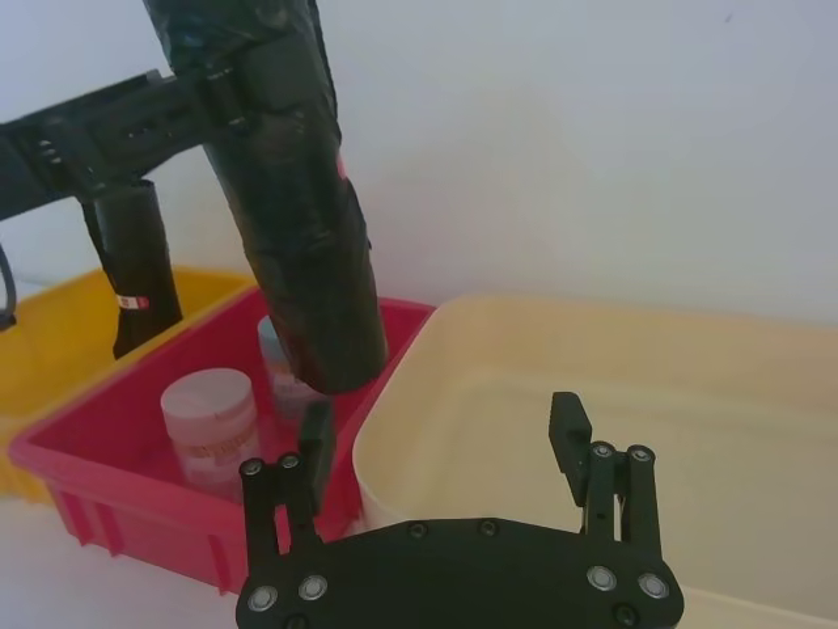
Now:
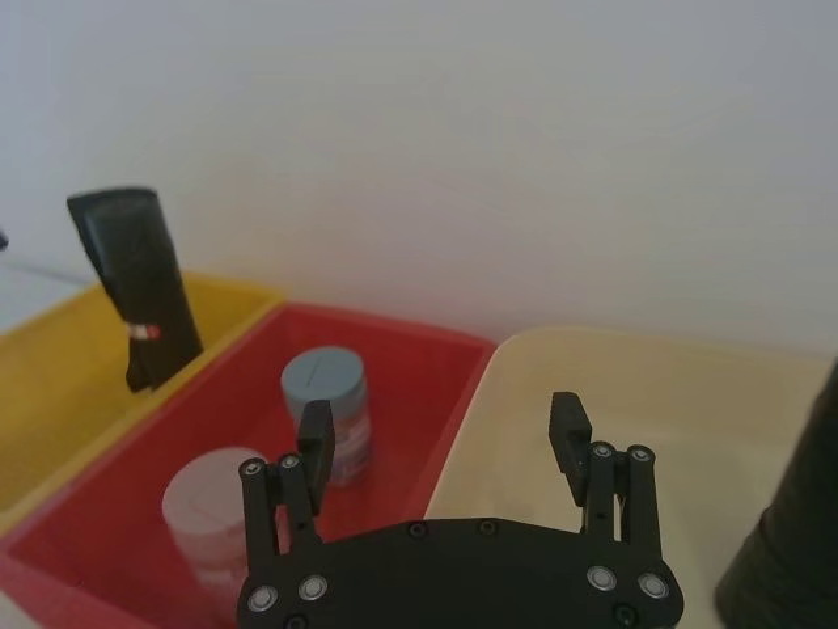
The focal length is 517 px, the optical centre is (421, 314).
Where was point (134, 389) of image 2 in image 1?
[117, 356]
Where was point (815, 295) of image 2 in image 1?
[672, 257]
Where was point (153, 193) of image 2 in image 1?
[151, 182]
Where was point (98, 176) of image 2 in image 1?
hidden
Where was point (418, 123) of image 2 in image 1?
[370, 132]
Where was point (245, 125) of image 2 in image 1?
hidden
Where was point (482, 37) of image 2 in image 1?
[417, 64]
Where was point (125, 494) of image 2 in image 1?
[119, 419]
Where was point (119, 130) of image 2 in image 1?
hidden
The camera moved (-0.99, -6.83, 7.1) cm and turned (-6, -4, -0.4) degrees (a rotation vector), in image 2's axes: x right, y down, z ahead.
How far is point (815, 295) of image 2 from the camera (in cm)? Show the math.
Match in image 1: (672, 257)
Lens distortion: small
Corrected for the turn = (672, 257) rotated by (6, 4, 0.4) degrees = (724, 200)
Shift in y = 200 - 295 = -95 px
Pixels from centre = 200 - 314 = -114 px
Depth = (focal length · move down - pixels from centre · move ahead) / shift = (517 · (-6.83) - (-114) · 7.1) / (-95) = (-3531.11 - (-809.4)) / (-95) = -2721.71 / (-95) = 28.6 cm
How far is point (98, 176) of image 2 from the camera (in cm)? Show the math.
Match in image 1: hidden, so can't triangulate
Depth by eye ≈ 48.2 cm
